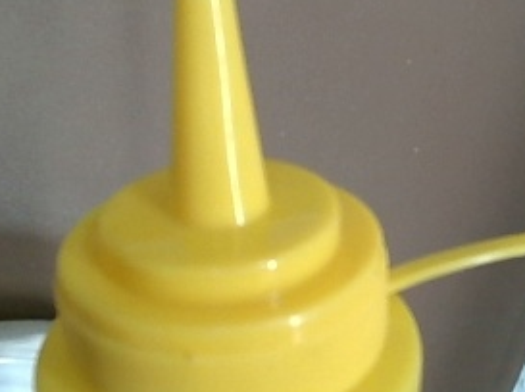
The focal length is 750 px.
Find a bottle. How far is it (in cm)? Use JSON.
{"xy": [233, 356], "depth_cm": 7.7}
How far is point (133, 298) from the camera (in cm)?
8.0
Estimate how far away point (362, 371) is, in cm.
8.9
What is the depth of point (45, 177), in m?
0.219
